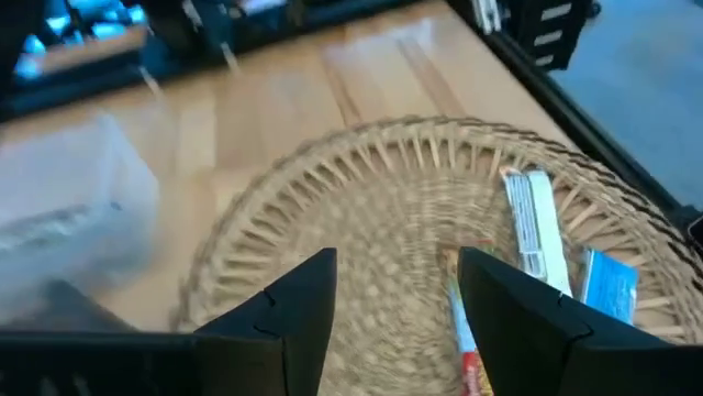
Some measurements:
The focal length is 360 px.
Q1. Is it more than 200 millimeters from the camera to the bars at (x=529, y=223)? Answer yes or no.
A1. Yes.

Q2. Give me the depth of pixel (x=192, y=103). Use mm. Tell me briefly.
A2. Along the camera's viewing axis, pixel (x=192, y=103) is 437 millimeters out.

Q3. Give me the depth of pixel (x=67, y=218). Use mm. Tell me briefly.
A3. In camera coordinates, pixel (x=67, y=218) has a depth of 315 millimeters.

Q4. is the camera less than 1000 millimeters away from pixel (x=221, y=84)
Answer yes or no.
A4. Yes.

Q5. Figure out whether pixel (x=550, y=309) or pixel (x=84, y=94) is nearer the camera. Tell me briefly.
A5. Measured from the camera, the closer of pixel (x=84, y=94) and pixel (x=550, y=309) is pixel (x=550, y=309).

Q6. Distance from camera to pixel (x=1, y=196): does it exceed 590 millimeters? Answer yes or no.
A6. No.

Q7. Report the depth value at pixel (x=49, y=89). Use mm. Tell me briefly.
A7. The range from the camera to pixel (x=49, y=89) is 475 millimeters.

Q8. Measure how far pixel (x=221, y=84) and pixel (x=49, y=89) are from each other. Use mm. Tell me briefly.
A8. A string stretched from pixel (x=221, y=84) to pixel (x=49, y=89) would measure 242 millimeters.

